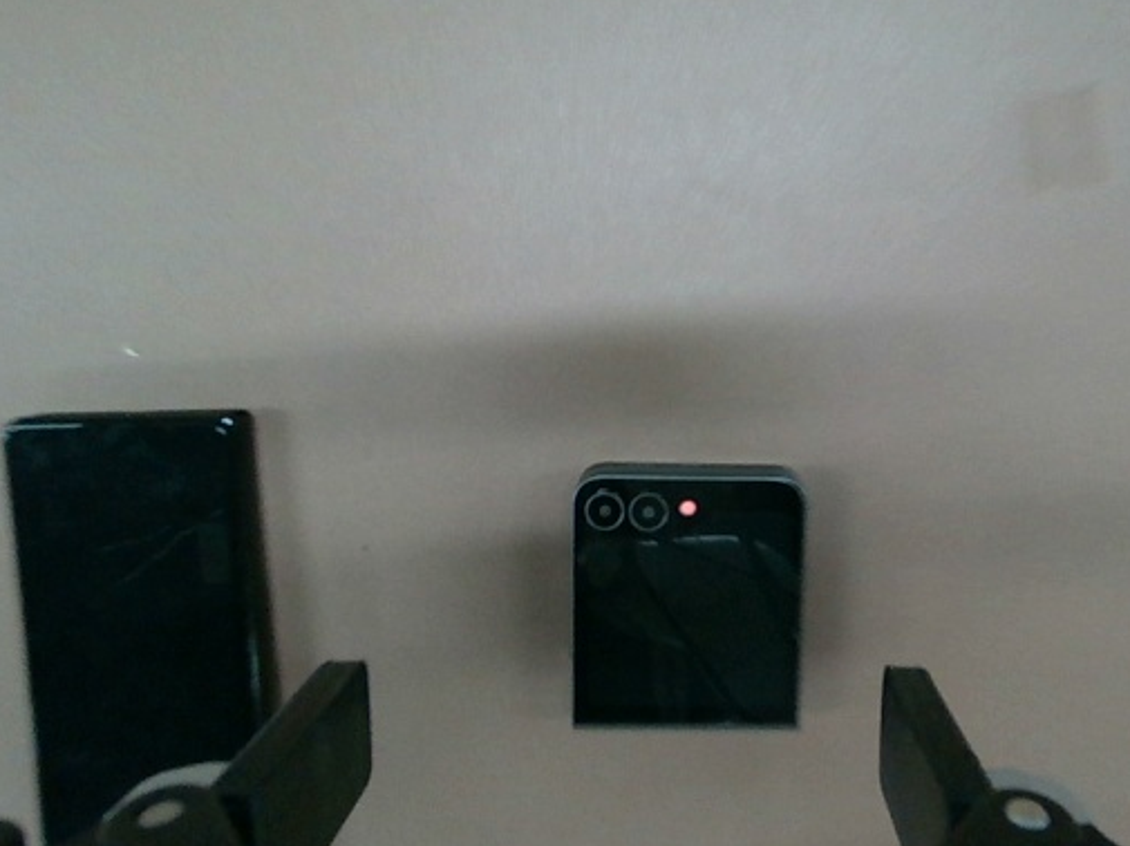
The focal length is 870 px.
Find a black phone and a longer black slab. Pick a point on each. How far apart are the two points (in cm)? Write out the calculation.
Black phone: pixel (690, 596), depth ≈ 26.8 cm
Longer black slab: pixel (139, 596), depth ≈ 26.8 cm
Difference in the image plane ≈ 17.2 cm
Depth difference = 26.8 - 26.8 = 0.0 cm
Straight-line distance = √(difference in the image plane² + depth difference²) = √(17.2² + 0.0²) = 17.2 cm
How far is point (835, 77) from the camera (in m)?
0.263
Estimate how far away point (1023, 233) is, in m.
0.271
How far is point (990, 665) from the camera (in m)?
0.289
